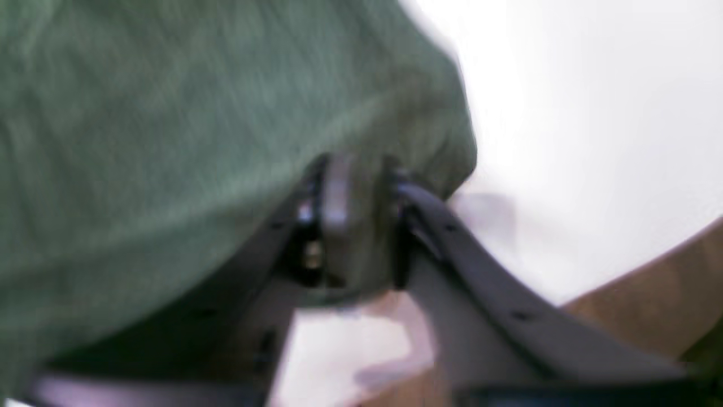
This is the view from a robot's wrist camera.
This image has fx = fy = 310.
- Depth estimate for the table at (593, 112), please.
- That's 17.8 centimeters.
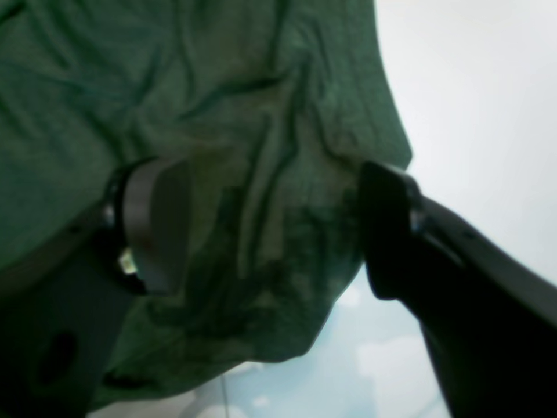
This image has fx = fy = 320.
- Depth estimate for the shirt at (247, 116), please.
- That's 16.4 centimeters.
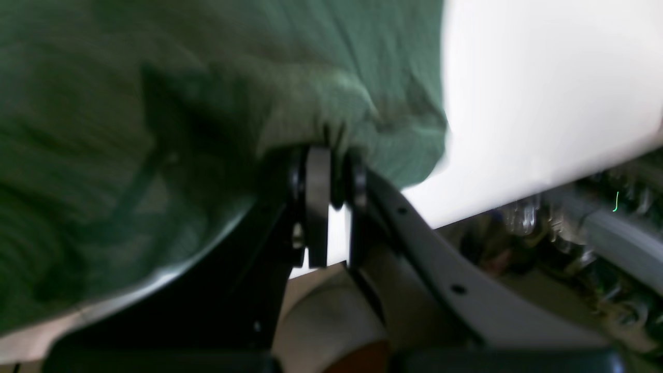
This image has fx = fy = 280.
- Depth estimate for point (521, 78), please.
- That's 29.4 centimeters.
